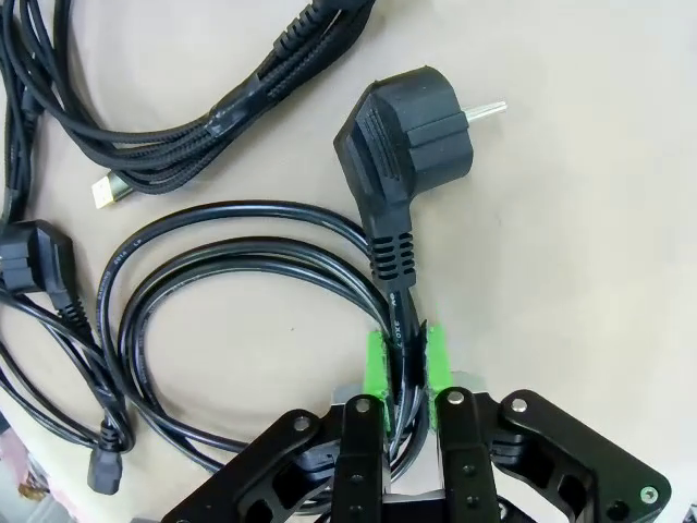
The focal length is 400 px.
For this image, determine the depth of the table at 588,241. Round it.

roughly 14 cm

Any idea how far the spot at 661,161 is from the table at 588,241? Round it.

roughly 5 cm

Ranking the spot at 672,227 and the spot at 399,160 by distance from the camera, which comes out farther?

the spot at 672,227

